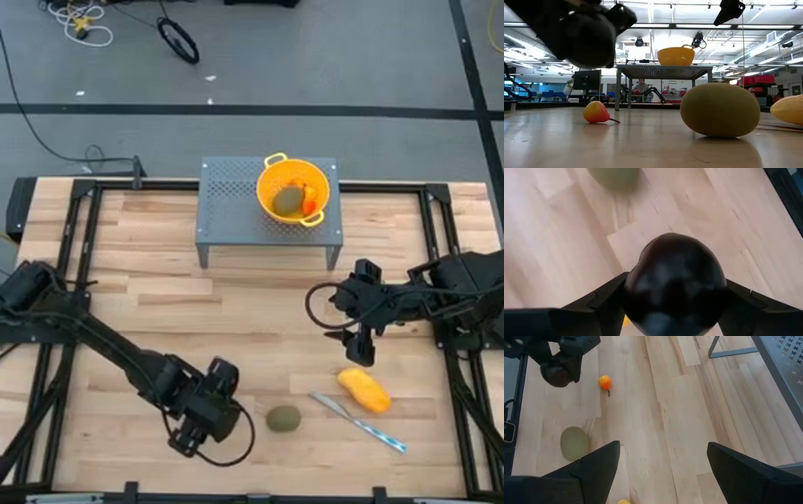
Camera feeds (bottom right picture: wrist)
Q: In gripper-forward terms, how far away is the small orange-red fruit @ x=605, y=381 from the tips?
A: ~27.4 centimeters
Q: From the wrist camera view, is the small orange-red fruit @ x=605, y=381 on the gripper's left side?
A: yes
